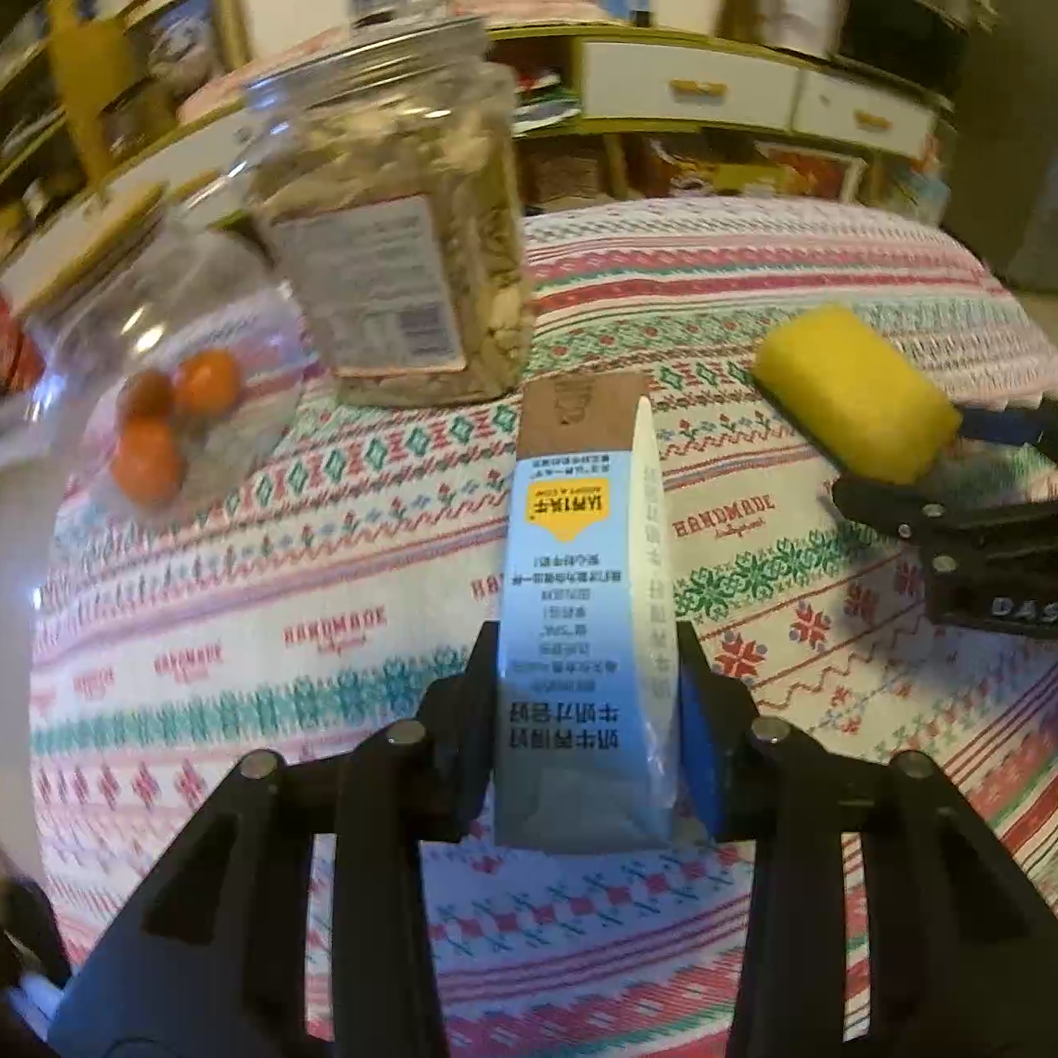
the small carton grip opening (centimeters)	3.6
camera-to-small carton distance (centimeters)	8.7
